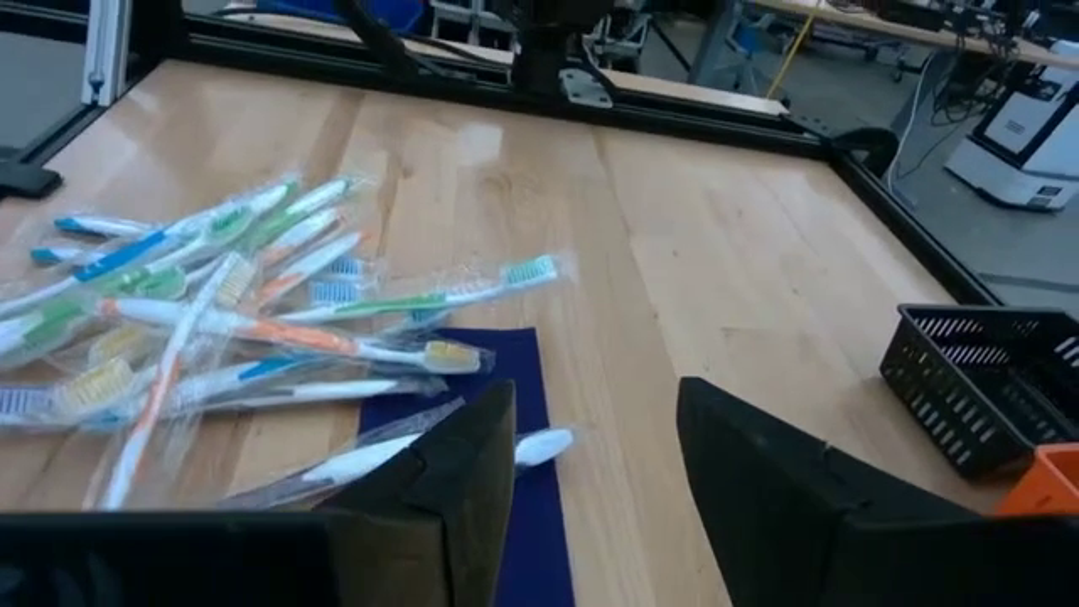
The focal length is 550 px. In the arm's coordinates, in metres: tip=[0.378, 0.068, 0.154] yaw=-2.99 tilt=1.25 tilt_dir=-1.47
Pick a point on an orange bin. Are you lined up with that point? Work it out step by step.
Orange bin: pixel (1042, 494)
Spot straight below the gripper: below the picture
Offset right in the picture ≈ 0.262 m
Offset up in the picture ≈ 0.079 m
Picture right, in the arm's axes = (cos(yaw), sin(yaw)) = (cos(-2.99), sin(-2.99)) = (-0.989, -0.151)
Picture up, in the arm's axes = (-sin(yaw), cos(yaw)) = (0.151, -0.989)
Move = offset right * picture right + offset up * picture up = 0.262 * (-0.989, -0.151) + 0.079 * (0.151, -0.989) = (-0.247, -0.118) m
Target = tip + move = (0.378, 0.068) + (-0.247, -0.118) = (0.131, -0.050) m
Distance to move = sqrt((-0.247)^2 + (-0.118)^2) = 0.274 m
Lined up (within 0.02 m)? 0.274 >= 0.02, so no
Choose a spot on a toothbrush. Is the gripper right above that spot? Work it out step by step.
Toothbrush: pixel (526, 275)
Spot straight below the gripper: below the picture
Offset right in the picture ≈ -0.004 m
Offset up in the picture ≈ 0.185 m
Picture right, in the arm's axes = (cos(yaw), sin(yaw)) = (cos(-2.99), sin(-2.99)) = (-0.989, -0.151)
Picture up, in the arm's axes = (-sin(yaw), cos(yaw)) = (0.151, -0.989)
Move = offset right * picture right + offset up * picture up = -0.004 * (-0.989, -0.151) + 0.185 * (0.151, -0.989) = (0.032, -0.182) m
Target = tip + move = (0.378, 0.068) + (0.032, -0.182) = (0.410, -0.114) m
Distance to move = sqrt(0.032^2 + (-0.182)^2) = 0.185 m
Lined up (within 0.02 m)? 0.185 >= 0.02, so no
